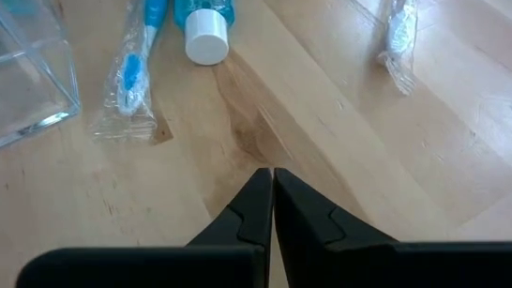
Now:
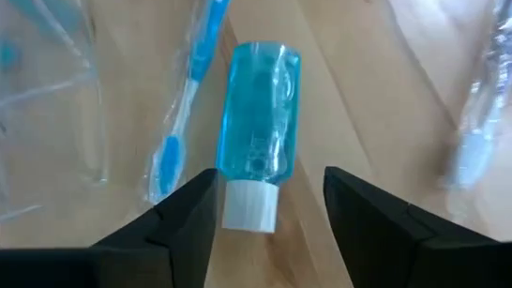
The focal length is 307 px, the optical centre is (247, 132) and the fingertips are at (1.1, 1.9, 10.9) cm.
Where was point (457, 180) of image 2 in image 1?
[391, 50]
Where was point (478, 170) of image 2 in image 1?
[409, 39]
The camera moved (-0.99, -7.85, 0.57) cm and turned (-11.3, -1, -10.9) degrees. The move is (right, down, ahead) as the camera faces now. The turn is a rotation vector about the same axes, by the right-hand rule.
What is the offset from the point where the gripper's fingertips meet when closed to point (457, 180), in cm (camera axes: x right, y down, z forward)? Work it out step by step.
Match in image 1: (391, 50)
Lens distortion: small
Without the rotation = (391, 50) rotated by (11.3, 1, 10.9) degrees = (428, 13)
Parallax in y = 13 - 180 = -167 px
Pixels from centre = 13 - 132 = -119 px
Depth = (focal length * move down - pixels from centre * move ahead) / parallax = (307 * (-7.85) - (-119) * 0.57) / (-167) = (-2409.95 - (-67.83)) / (-167) = -2342.12 / (-167) = 14.0 cm
Right of the camera = (x - centre x) * depth / focal length = (457 - 247) * 14.0 / 307 = 9.6 cm
Down from the camera = (y - centre y) * depth / focal length = (180 - 132) * 14.0 / 307 = 2.2 cm
From the fingertips = (right, down, depth) - fingertips = (9.6, 2.2, 14.0) - (1.1, 1.9, 10.9) = (8.5, 0.3, 3.1) cm
Between the fingers? no
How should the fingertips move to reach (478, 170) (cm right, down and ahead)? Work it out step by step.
Match in image 1: (409, 39)
Lens distortion: small
Without the rotation = (409, 39) rotated by (11.3, 1, 10.9) degrees = (450, 4)
Parallax in y = 4 - 170 = -166 px
Pixels from centre = 4 - 132 = -128 px
Depth = (focal length * move down - pixels from centre * move ahead) / parallax = (307 * (-7.85) - (-128) * 0.57) / (-166) = (-2409.95 - (-72.96)) / (-166) = -2336.99 / (-166) = 14.1 cm
Right of the camera ~ 10.8 cm
Down from the camera ~ 1.8 cm
From the fingertips = (right, down, depth) - fingertips = (10.8, 1.8, 14.1) - (1.1, 1.9, 10.9) = (9.7, -0.1, 3.2) cm
Between the fingers? no
